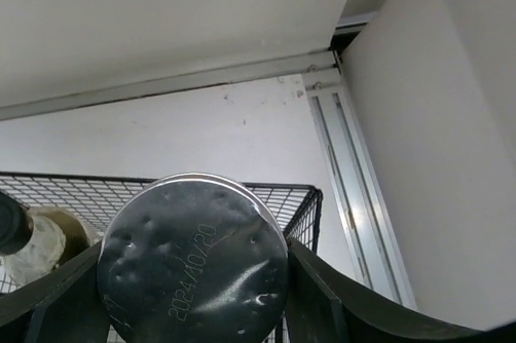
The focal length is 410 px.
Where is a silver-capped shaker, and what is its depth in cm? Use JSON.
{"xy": [191, 268], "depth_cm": 11.7}
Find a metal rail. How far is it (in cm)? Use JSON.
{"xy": [351, 187], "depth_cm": 54.1}
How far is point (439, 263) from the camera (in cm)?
46.8
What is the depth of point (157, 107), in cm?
56.3
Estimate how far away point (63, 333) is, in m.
0.10
